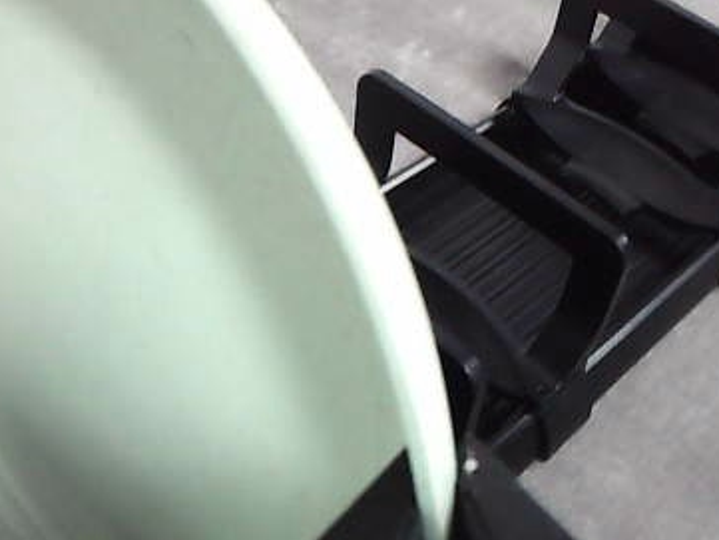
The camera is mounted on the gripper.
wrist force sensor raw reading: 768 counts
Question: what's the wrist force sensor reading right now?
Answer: The wrist force sensor reads 768 counts.

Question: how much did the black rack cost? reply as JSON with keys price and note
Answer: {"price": null, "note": "can't tell the price from a photo"}

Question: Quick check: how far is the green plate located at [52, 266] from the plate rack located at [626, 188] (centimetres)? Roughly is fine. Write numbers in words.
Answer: Twenty-four centimetres

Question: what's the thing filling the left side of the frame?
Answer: It's a pale green round dish, likely a plate or shallow bowl, seen very close up.

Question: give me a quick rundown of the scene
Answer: A pale green round dish is very close to the camera and covers much of the view. Behind it is a black rack with upright frames, sitting on a grey surface. Dark gripper parts show at the bottom edge.

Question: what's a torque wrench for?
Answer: It tightens a bolt or nut to a specific torque.

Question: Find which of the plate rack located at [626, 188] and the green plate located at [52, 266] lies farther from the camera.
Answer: The plate rack

